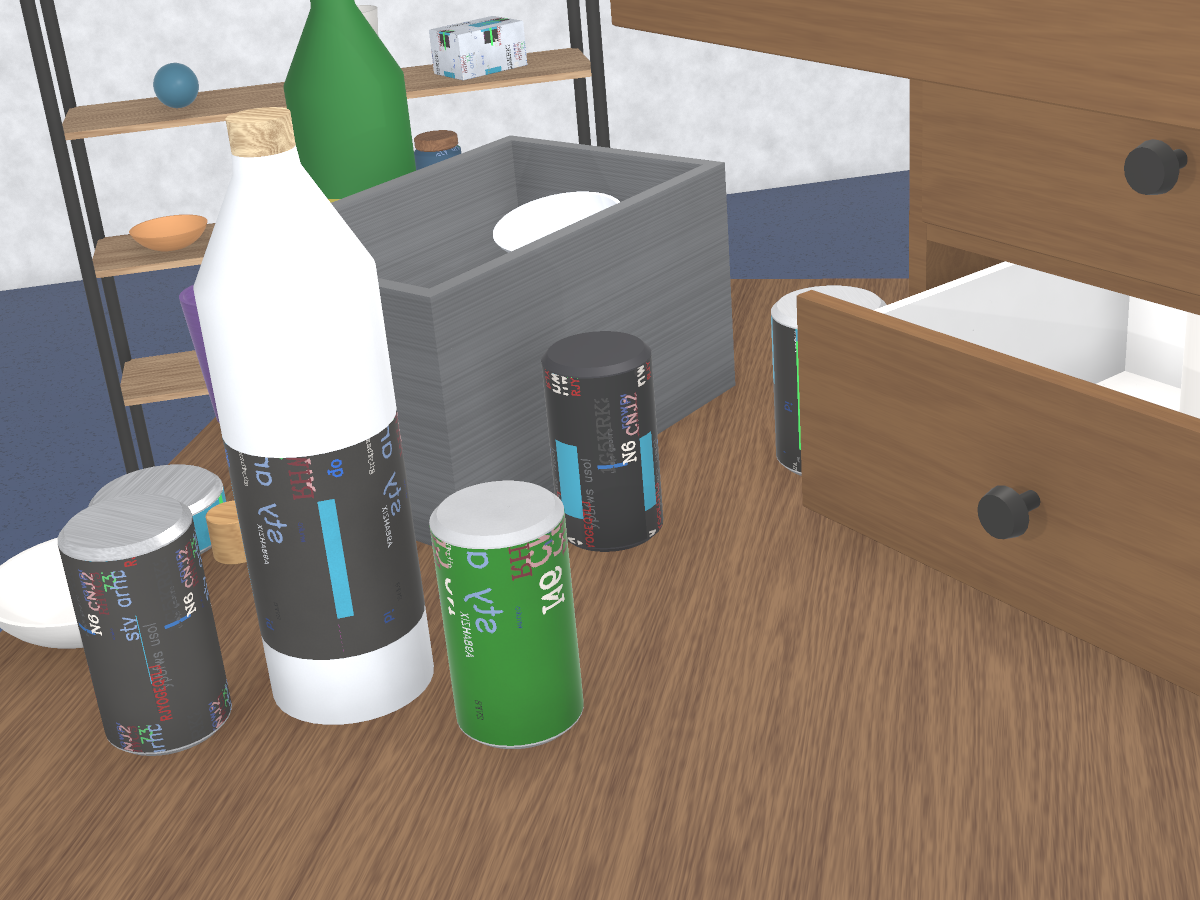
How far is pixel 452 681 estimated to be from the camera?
0.824 m

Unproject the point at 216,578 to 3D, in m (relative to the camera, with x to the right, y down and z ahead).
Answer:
(-0.237, 0.079, 1.006)

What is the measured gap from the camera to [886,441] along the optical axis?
0.915 metres

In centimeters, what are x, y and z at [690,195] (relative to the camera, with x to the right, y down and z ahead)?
(6.2, -17.4, 111.7)

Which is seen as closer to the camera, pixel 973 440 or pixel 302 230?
pixel 302 230

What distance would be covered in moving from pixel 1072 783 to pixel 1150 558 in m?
0.115

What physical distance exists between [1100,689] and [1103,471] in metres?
0.116

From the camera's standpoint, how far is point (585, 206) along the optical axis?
1.178m

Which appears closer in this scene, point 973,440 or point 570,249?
point 973,440

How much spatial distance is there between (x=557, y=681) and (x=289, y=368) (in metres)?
0.202

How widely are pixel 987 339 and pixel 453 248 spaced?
16.03 inches

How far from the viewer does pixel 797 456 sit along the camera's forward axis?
106.0 cm

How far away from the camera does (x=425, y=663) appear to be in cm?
87.4

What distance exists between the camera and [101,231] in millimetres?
2221

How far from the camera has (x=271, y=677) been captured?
2.843ft

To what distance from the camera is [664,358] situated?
1.133 m

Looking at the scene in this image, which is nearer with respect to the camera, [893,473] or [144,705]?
[144,705]
